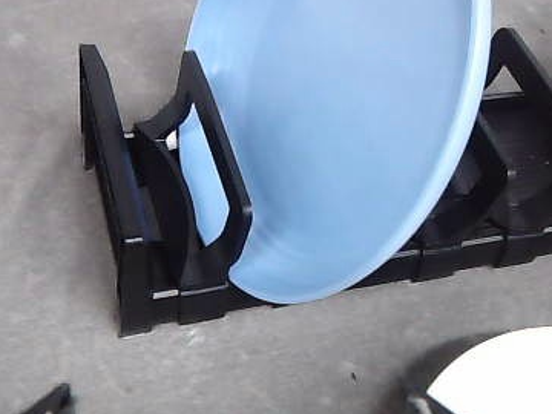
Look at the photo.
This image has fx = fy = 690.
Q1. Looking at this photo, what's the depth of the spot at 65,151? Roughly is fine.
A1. It's 40 centimeters away.

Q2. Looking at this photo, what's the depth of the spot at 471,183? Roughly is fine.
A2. It's 38 centimeters away.

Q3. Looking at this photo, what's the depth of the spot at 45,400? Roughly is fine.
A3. It's 11 centimeters away.

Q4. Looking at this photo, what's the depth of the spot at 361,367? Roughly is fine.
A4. It's 35 centimeters away.

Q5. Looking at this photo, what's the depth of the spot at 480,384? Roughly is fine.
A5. It's 34 centimeters away.

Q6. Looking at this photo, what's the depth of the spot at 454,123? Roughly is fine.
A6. It's 24 centimeters away.

